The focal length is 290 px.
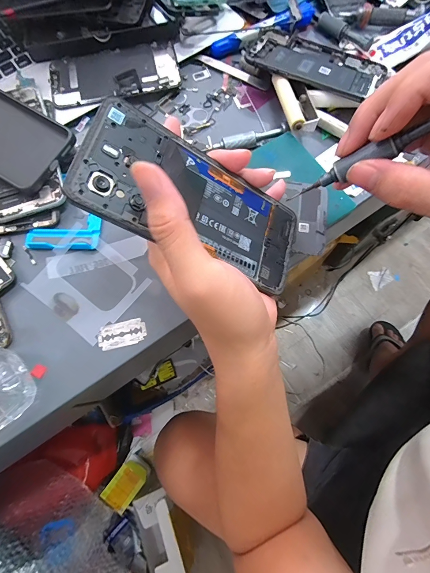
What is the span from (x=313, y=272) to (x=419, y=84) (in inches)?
35.84

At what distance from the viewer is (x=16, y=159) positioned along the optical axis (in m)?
0.291

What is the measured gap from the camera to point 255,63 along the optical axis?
0.315 metres

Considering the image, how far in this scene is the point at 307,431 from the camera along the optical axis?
0.888m

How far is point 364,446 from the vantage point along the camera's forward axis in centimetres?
47.7

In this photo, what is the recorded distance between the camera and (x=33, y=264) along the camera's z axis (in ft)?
0.918

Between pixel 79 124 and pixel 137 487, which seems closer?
pixel 79 124

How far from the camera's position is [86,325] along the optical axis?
26.4 cm

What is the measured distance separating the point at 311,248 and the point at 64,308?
0.232 meters

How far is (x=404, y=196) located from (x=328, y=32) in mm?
329

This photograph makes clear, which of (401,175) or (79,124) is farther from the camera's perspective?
(79,124)

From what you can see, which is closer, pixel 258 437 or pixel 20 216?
pixel 258 437

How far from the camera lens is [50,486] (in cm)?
62.3

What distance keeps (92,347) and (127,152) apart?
16.5 cm

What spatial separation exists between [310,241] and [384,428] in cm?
42.9

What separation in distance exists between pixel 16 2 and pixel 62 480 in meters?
0.817

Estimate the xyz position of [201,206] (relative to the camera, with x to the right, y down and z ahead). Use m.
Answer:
(-0.009, -0.055, 0.200)

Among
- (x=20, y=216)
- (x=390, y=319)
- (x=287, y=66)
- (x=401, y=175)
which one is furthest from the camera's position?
(x=390, y=319)

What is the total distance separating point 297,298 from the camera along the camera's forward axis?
3.326ft

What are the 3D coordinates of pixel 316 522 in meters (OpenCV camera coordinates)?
(0.106, 0.246, 0.305)

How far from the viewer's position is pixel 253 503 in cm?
26.5

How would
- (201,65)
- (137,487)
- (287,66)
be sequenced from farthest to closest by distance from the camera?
(137,487) → (201,65) → (287,66)

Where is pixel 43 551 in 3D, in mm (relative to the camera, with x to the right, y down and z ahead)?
(-310, 478, 528)
